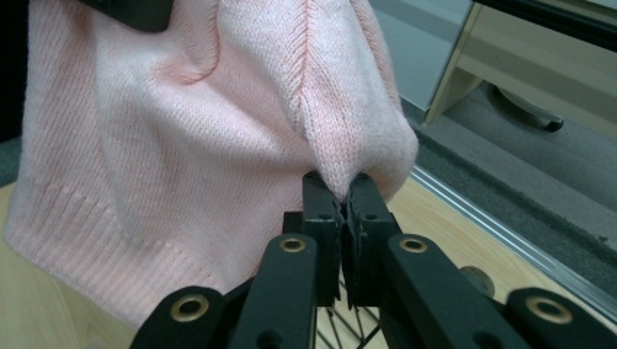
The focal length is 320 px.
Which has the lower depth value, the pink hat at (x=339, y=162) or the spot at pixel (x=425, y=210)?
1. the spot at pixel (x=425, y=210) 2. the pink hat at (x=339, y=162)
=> 2
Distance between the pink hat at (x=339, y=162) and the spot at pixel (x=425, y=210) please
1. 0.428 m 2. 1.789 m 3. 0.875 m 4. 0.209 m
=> 1
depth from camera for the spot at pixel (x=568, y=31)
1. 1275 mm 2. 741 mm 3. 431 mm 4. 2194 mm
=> 2
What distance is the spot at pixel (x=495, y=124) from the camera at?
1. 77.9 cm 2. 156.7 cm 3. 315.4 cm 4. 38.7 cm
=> 2
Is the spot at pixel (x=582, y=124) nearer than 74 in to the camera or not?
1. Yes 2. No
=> 1
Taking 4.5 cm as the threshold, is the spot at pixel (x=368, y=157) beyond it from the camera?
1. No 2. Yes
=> 2
